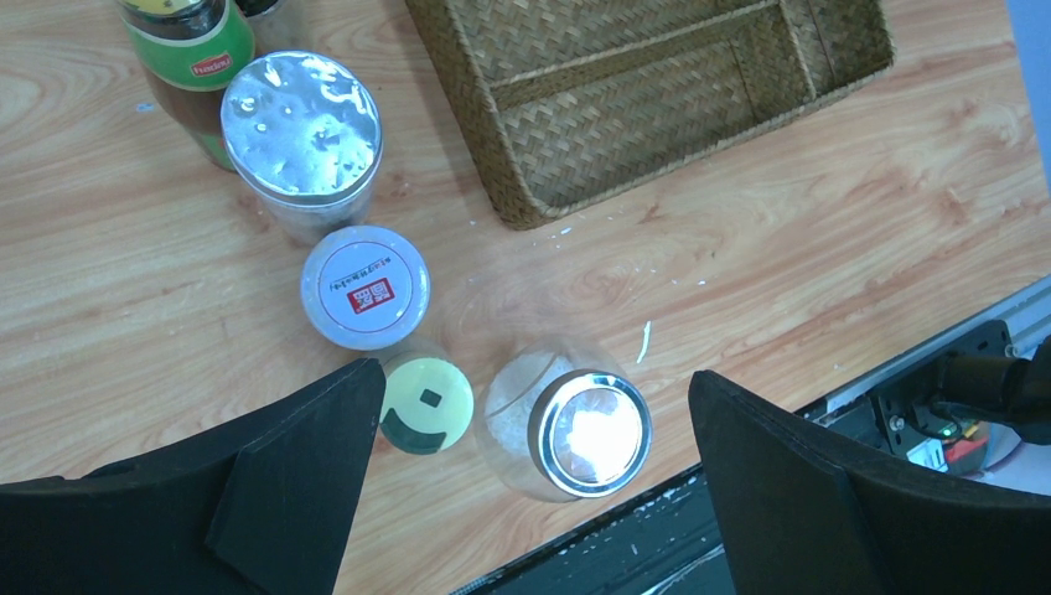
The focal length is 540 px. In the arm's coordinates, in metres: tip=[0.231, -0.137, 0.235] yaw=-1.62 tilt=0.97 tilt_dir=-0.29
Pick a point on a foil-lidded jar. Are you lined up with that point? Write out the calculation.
Foil-lidded jar: at (300, 114)
Spot straight below the gripper: (434, 349)
Offset right in the image ≈ -0.068 m
Offset up in the image ≈ 0.090 m
Image right, in the arm's axes = (cos(yaw), sin(yaw)) = (cos(-1.62), sin(-1.62)) = (-0.049, -0.999)
Image up, in the arm's axes = (-sin(yaw), cos(yaw)) = (0.999, -0.049)
Move = offset right × image right + offset up × image up = -0.068 × (-0.049, -0.999) + 0.090 × (0.999, -0.049) = (0.093, 0.064) m
Goal = tip + move = (0.231, -0.137) + (0.093, 0.064) = (0.324, -0.073) m
Length of the move = √(0.093² + 0.064²) = 0.113 m
Lined up (within 0.02 m)? 0.113 ≥ 0.02, so no
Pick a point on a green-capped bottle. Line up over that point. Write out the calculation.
Green-capped bottle: at (191, 34)
Spot straight below the gripper: (434, 349)
Offset right in the image ≈ -0.102 m
Offset up in the image ≈ 0.108 m
Image right, in the arm's axes = (cos(yaw), sin(yaw)) = (cos(-1.62), sin(-1.62)) = (-0.049, -0.999)
Image up, in the arm's axes = (-sin(yaw), cos(yaw)) = (0.999, -0.049)
Move = offset right × image right + offset up × image up = -0.102 × (-0.049, -0.999) + 0.108 × (0.999, -0.049) = (0.113, 0.097) m
Goal = tip + move = (0.231, -0.137) + (0.113, 0.097) = (0.344, -0.040) m
Length of the move = √(0.113² + 0.097²) = 0.149 m
Lined up before moving (within 0.02 m)? 0.149 ≥ 0.02, so no
